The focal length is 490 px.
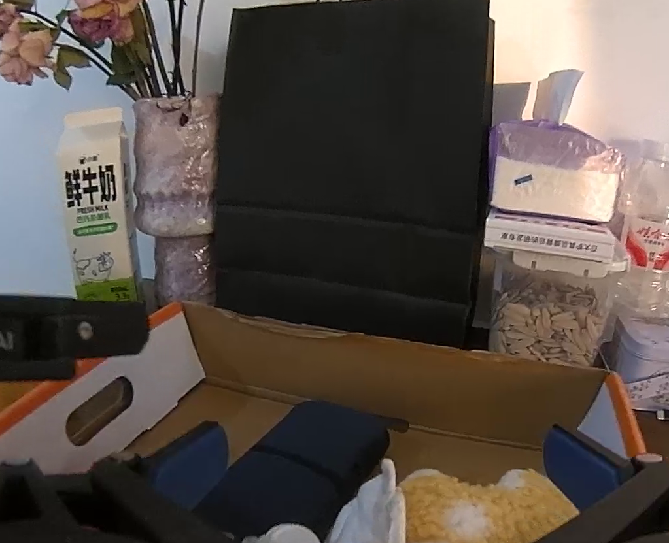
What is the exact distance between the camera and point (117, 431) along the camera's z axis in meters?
0.300

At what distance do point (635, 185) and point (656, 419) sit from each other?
22.6 cm

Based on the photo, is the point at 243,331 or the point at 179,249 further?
the point at 179,249

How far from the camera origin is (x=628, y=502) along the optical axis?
62 mm

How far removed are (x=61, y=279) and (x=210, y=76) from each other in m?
0.488

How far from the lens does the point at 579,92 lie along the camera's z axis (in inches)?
16.62

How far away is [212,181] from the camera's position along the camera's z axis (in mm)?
494

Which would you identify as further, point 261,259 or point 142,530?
point 261,259

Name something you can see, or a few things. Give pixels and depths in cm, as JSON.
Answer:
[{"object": "navy pouch", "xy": [307, 468], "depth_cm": 25.7}, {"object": "cardboard box", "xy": [399, 363], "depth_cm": 32.6}]

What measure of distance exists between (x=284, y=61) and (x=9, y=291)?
2.740ft

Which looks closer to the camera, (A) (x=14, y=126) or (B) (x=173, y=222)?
(B) (x=173, y=222)

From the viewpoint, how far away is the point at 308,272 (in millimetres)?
463

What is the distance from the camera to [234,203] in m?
0.477

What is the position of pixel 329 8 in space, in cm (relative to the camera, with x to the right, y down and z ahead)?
(-1.0, -23.9, 39.6)

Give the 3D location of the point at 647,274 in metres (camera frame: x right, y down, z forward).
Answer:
(0.297, -0.002, 0.397)

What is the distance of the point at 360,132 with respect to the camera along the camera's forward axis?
0.407 meters

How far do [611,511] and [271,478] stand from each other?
0.712 ft

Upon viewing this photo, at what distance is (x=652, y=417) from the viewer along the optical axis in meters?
0.335
